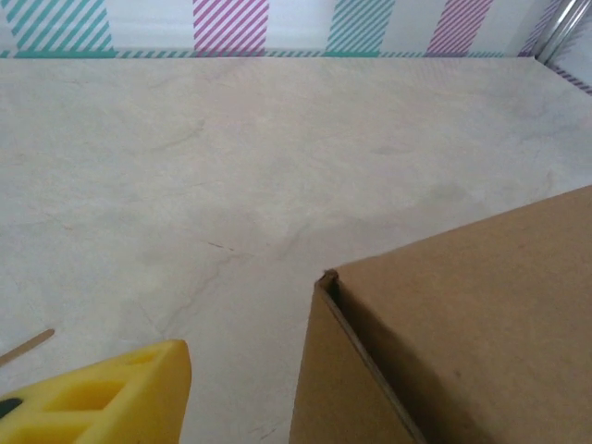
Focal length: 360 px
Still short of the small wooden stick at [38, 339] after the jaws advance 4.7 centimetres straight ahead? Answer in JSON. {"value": true}
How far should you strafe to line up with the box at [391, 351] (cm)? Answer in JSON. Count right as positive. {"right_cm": 1.8}
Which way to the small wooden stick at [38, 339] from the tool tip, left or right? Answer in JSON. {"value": "left"}
